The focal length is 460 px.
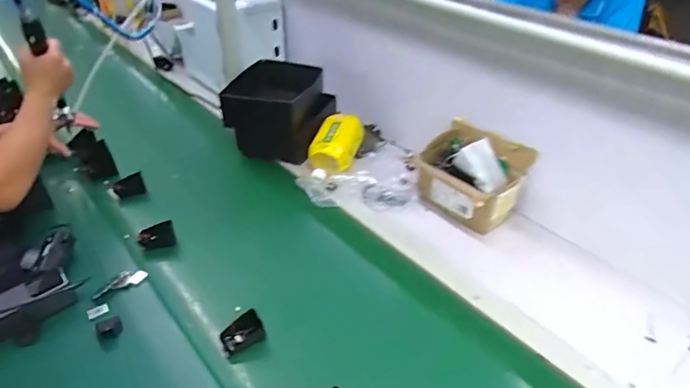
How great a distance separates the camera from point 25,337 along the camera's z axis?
0.735 metres

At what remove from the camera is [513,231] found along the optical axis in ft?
3.123

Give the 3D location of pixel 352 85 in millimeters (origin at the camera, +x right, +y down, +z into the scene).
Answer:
(22, -311, 1317)

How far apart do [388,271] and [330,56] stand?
0.841 metres

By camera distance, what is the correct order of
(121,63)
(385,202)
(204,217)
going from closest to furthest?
(385,202)
(204,217)
(121,63)

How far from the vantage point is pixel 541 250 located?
90.2 centimetres

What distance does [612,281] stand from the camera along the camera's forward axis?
84.2cm

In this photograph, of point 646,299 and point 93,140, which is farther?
point 93,140

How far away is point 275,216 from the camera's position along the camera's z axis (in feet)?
3.661

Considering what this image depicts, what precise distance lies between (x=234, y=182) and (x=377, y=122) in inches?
17.88

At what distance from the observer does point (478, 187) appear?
2.995 ft

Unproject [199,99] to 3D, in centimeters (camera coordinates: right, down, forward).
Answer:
(-46.7, -30.4, 147.8)

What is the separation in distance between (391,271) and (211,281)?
47.6 centimetres

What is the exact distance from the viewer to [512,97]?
1212mm

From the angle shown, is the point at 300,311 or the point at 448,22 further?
the point at 448,22

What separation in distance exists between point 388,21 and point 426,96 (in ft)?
0.777

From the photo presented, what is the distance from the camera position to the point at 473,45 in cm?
118.5

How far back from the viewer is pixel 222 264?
114.8cm

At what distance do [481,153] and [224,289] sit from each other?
0.686 m

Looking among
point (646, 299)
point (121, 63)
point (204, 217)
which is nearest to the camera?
point (646, 299)

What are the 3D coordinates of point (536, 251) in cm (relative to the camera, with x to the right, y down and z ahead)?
(37.4, 11.2, 90.0)

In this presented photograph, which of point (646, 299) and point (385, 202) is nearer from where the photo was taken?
point (646, 299)

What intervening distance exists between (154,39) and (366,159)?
99.0cm
